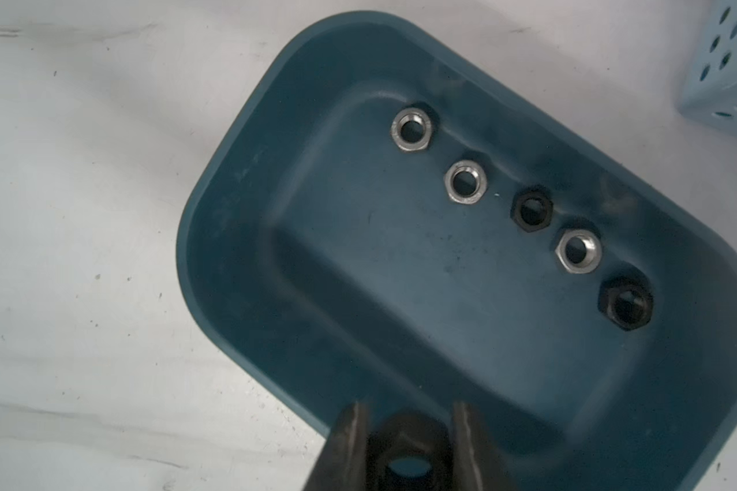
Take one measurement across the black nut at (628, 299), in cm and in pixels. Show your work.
Physical span ≈ 2.4 cm
Edges: (612, 321), (640, 284)
Span in pixels = √((640 - 612)² + (321 - 284)²) = 46 px
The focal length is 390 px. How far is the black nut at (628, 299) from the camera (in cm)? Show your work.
Distance = focal length · physical span / span in pixels = 390 · 2.4 / 46 = 20.3 cm
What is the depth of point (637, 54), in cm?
22.8
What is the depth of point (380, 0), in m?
0.242
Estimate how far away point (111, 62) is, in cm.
25.5
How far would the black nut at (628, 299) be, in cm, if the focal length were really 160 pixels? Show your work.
Distance = focal length · physical span / span in pixels = 160 · 2.4 / 46 = 8.3 cm
